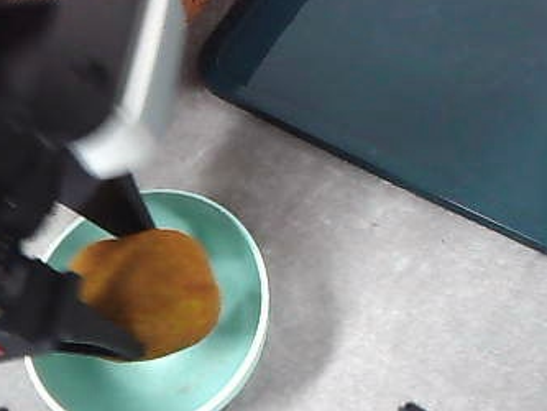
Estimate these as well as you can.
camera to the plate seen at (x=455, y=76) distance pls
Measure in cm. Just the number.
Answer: 42
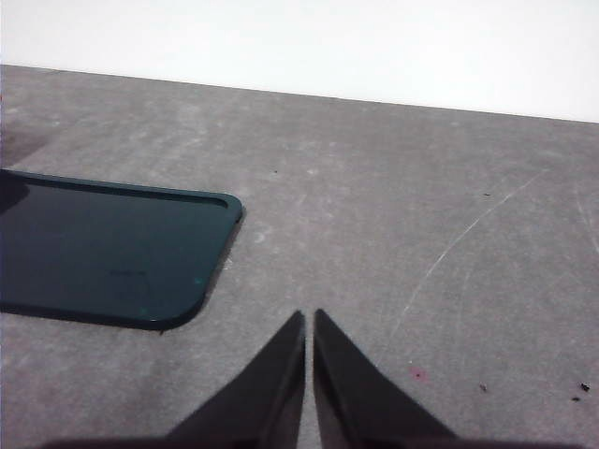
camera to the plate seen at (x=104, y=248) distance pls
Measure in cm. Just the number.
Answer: 33
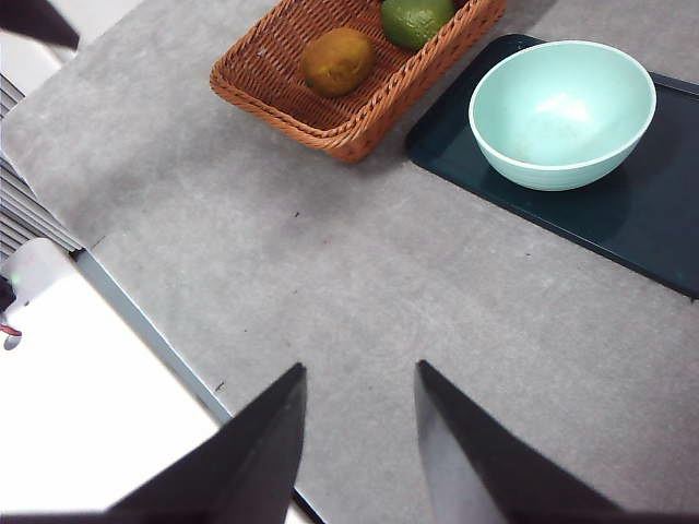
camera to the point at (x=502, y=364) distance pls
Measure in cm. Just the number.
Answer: 32
